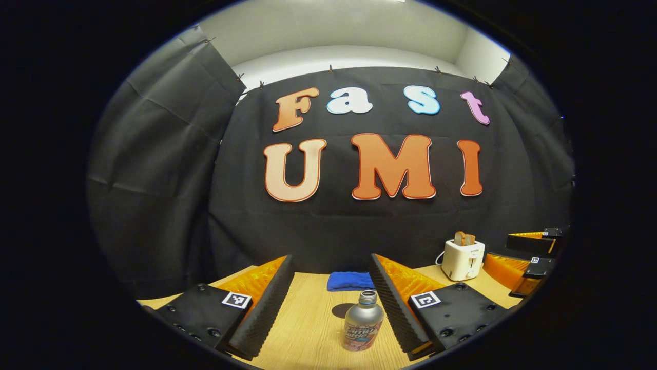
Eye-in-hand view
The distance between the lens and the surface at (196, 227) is 0.560 meters.
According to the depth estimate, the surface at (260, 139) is 0.800 meters from the camera.
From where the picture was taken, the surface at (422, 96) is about 0.698 meters away.
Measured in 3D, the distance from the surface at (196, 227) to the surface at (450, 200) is 1.177 meters.
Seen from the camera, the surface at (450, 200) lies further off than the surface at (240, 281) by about 0.502 meters.
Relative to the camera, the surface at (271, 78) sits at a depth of 1.163 meters.
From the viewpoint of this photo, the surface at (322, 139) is 0.705 meters away.
